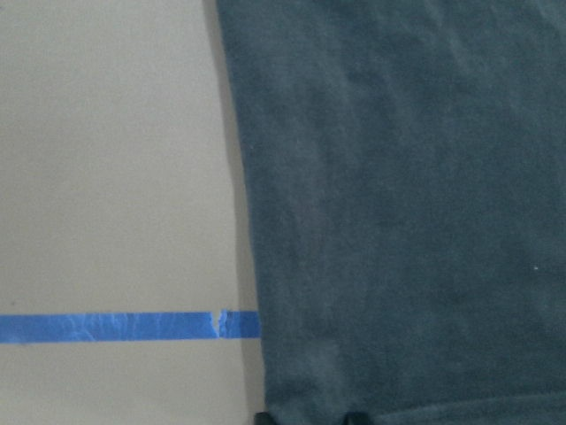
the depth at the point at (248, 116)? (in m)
Estimated at 0.159 m.

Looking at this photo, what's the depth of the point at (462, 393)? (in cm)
I'd estimate 16.1 cm.

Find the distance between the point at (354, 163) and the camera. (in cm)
Somewhere near 16.4 cm.

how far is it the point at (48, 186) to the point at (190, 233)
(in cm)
I get 5.4 cm.

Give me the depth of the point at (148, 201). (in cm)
About 15.4 cm from the camera.

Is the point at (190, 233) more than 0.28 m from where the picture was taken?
Nope

